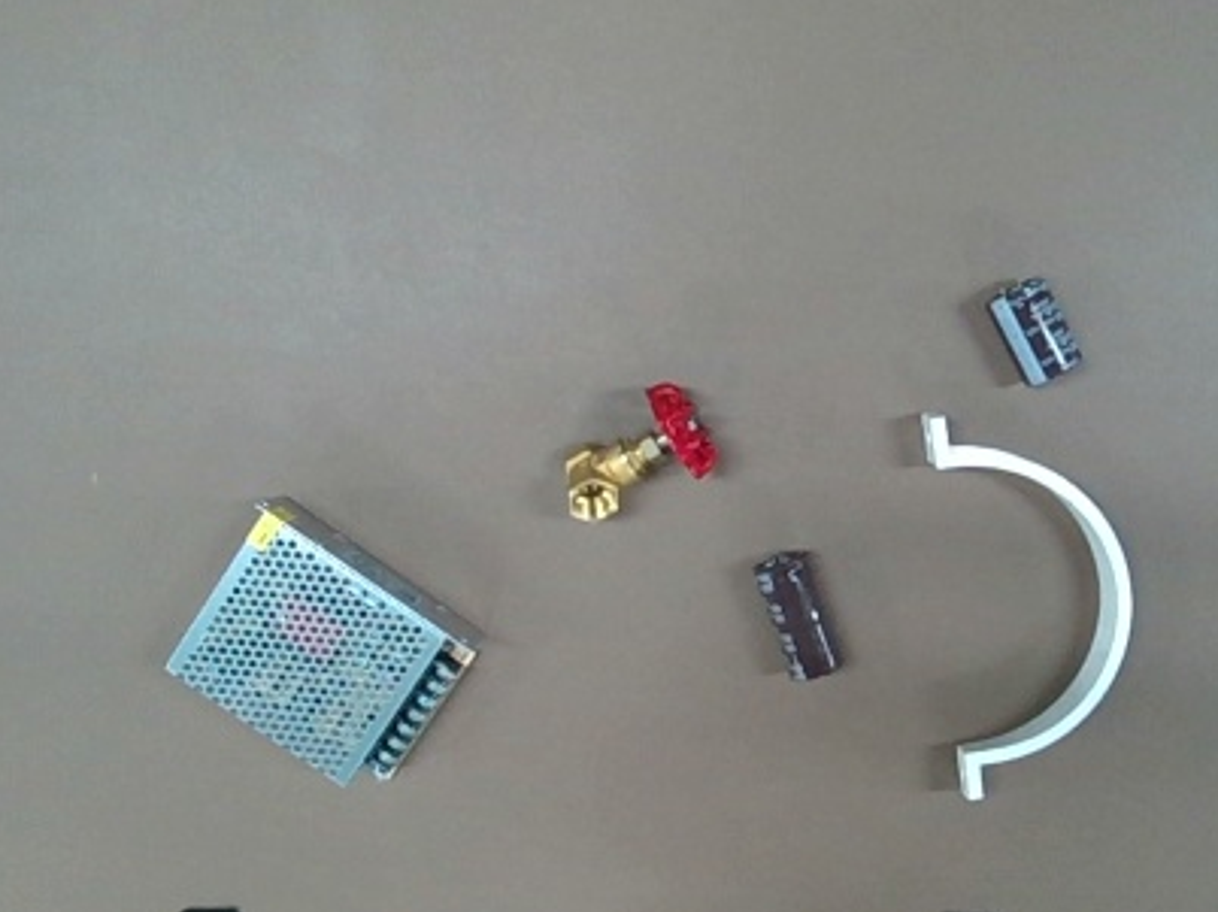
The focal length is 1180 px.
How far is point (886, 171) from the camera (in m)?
0.580
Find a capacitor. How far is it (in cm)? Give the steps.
Location: (798, 619)
Edges: (777, 551), (817, 675)
Apparent size = √((817 − 777)² + (675 − 551)²) = 130 px
Real size ≈ 6.7 cm
Depth = focal length × real size ÷ apparent size = 1180 × 6.7 ÷ 130 = 60.8 cm
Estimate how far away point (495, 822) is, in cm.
63.8
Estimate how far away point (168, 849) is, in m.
0.646
